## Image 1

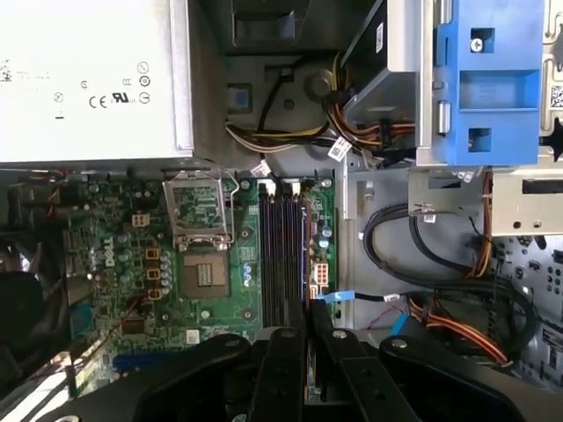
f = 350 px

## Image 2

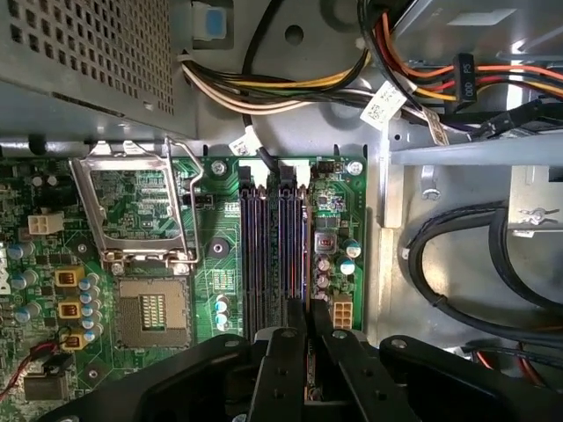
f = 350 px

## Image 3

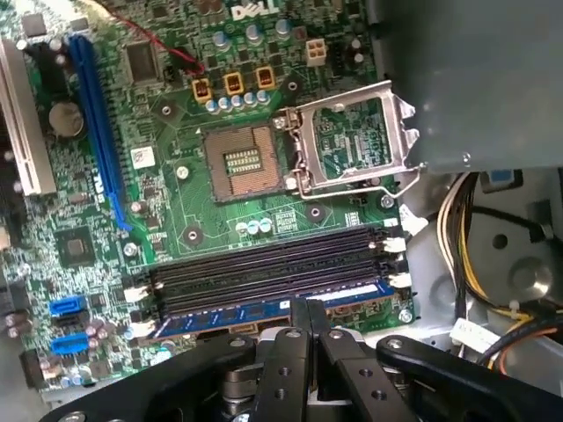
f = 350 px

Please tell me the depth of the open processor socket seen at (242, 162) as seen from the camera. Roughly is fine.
~204 mm
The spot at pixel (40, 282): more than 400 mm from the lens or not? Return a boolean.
false
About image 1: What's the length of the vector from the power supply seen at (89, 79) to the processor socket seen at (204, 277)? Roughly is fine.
~195 mm
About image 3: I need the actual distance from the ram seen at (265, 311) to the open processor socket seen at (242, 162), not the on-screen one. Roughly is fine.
~86 mm
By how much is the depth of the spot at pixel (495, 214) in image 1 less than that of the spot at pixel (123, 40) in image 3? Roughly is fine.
30 mm
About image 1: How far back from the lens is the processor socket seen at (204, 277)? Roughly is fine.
~311 mm
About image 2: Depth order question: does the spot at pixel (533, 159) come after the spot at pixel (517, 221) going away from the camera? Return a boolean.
false
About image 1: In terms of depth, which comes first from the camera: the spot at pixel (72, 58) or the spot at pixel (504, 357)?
the spot at pixel (72, 58)
